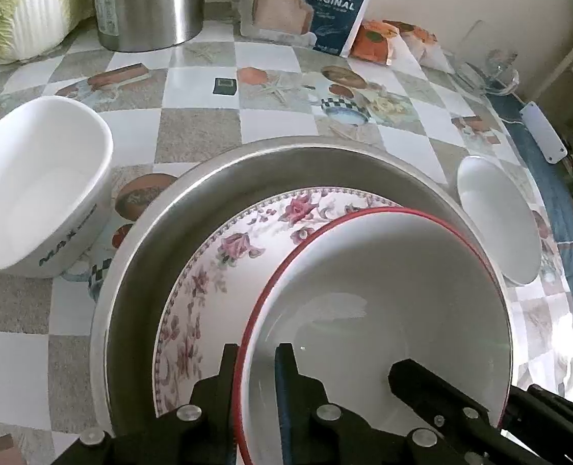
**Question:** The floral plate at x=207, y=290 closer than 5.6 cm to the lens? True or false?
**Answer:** false

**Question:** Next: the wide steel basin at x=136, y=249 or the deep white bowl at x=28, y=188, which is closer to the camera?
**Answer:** the wide steel basin

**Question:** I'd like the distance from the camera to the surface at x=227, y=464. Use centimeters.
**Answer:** about 6.0 cm

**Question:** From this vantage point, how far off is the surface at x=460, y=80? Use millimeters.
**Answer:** about 409 mm

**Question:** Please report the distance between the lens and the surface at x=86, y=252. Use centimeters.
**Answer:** about 17.2 cm

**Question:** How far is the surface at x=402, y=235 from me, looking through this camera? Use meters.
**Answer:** about 0.118 m

